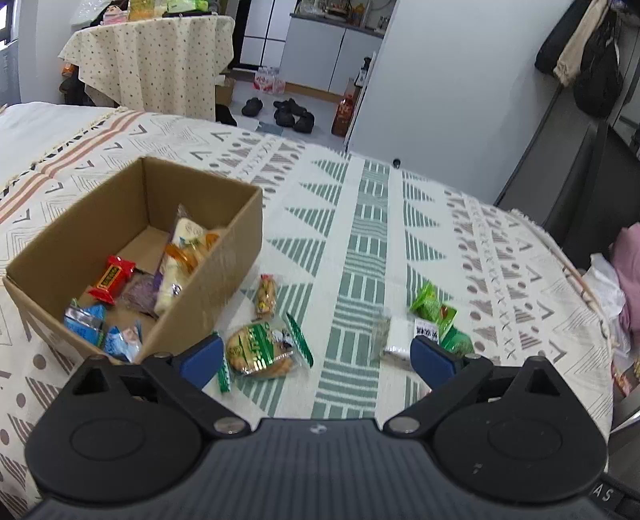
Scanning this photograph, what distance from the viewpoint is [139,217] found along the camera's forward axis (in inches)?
11.44

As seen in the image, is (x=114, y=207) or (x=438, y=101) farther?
(x=438, y=101)

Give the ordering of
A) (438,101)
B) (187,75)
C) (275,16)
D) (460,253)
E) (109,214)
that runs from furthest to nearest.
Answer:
(275,16)
(438,101)
(187,75)
(460,253)
(109,214)

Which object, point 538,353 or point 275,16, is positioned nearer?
point 538,353

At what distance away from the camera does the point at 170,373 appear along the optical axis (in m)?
0.078

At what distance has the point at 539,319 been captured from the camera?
358 mm

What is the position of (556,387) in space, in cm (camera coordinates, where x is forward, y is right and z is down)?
(6.2, 7.2, 3.6)

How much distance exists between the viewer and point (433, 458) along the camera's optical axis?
4.8 cm

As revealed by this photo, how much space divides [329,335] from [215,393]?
119 mm

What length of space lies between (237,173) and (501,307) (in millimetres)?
454

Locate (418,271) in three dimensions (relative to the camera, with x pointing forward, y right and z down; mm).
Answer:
(376, 133, 6)

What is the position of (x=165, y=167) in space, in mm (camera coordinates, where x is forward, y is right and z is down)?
(264, -155, -101)

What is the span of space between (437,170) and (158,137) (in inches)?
54.36

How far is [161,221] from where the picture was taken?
306 millimetres

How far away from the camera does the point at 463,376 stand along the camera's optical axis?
77mm

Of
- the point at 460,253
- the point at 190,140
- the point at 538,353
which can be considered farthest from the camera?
the point at 190,140

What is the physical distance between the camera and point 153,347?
0.134m

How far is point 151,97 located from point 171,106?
0.243ft

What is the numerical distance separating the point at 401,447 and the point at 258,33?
11.041 ft

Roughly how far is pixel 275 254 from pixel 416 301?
6.61 inches

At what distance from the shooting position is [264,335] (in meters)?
0.242

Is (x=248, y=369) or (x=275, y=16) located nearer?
(x=248, y=369)

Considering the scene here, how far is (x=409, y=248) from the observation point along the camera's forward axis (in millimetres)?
406
